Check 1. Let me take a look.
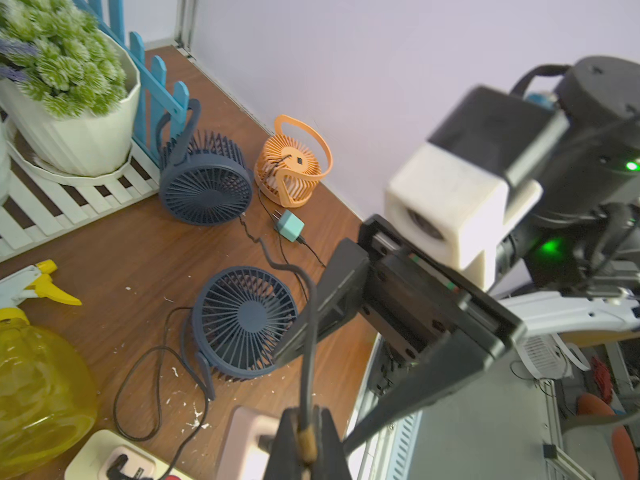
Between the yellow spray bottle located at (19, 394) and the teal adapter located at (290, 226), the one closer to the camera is the yellow spray bottle.
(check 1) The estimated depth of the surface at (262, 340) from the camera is 11.8in.
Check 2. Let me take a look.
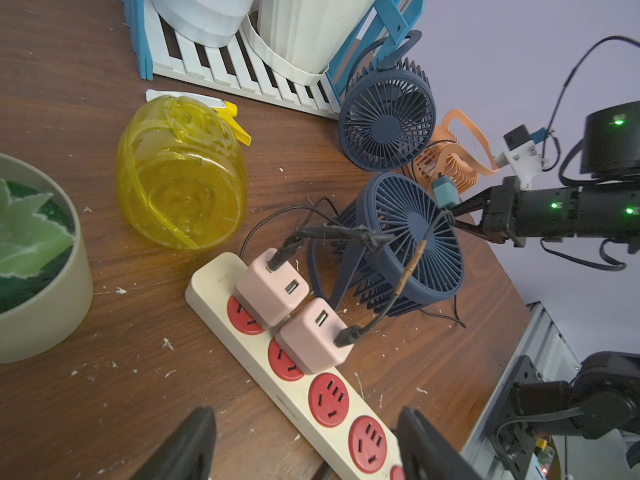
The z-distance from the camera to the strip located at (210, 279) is 8.1in.
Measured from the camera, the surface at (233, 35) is 14.1in away.
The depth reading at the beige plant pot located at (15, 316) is 4.2in.
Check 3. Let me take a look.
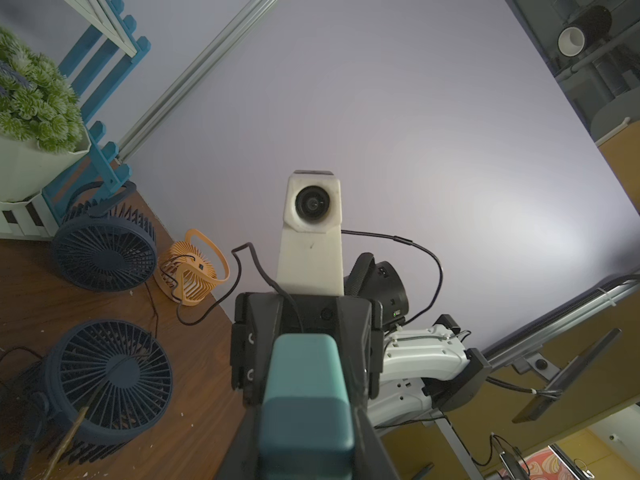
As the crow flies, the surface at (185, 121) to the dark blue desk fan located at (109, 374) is 25.3in.
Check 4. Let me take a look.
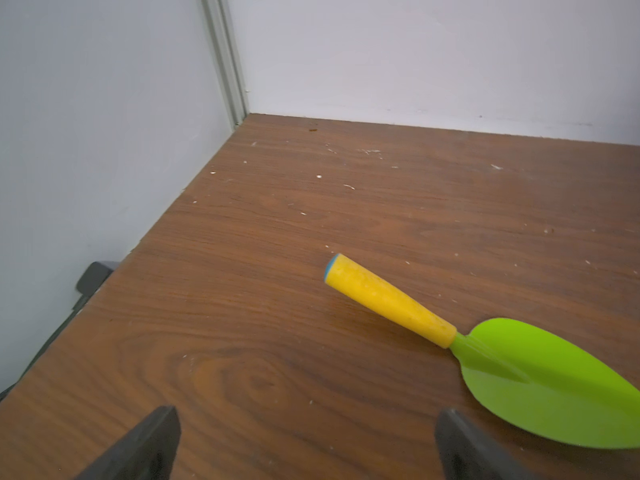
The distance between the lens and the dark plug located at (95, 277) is 10.5in.
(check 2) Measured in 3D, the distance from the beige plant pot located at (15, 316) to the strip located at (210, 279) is 4.3in.
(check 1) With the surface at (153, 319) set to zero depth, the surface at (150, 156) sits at 3.4in.
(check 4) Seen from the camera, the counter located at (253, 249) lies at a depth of 11.1in.
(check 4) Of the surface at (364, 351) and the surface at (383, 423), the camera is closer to the surface at (383, 423).
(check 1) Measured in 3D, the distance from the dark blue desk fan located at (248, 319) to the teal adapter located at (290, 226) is 9.2in.
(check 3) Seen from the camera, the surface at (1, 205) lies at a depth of 13.1in.
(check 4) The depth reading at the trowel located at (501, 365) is 7.7in.
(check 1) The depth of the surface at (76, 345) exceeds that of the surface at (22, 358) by 3.0in.
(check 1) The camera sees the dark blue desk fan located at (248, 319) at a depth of 12.0in.
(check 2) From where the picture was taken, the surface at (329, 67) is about 18.2in away.
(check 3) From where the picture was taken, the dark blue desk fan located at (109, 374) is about 10.0in away.
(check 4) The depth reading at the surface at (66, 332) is 8.3in.
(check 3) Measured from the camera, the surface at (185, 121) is 28.2in away.
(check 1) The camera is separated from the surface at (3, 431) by 7.2in.
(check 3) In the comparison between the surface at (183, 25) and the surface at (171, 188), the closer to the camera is the surface at (183, 25).
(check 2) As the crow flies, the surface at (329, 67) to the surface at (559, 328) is 26.1in.
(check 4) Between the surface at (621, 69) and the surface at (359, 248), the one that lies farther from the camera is the surface at (621, 69).
